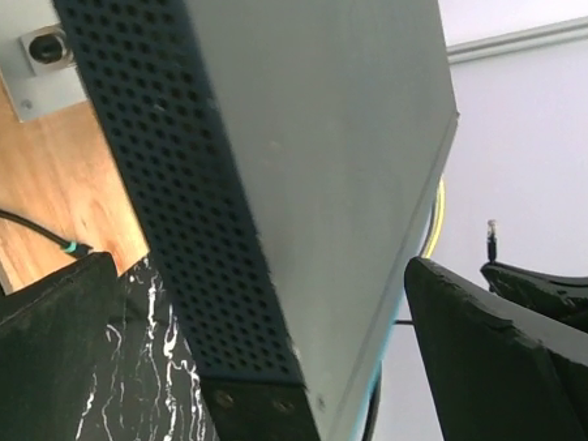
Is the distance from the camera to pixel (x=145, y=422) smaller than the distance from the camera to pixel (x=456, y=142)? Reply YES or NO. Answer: YES
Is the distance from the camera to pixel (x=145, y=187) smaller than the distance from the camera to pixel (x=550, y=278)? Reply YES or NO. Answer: YES
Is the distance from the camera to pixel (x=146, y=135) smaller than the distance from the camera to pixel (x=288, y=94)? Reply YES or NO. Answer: YES
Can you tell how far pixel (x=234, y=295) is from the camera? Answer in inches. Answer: 6.1in
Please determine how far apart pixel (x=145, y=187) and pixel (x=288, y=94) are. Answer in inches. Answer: 2.2in
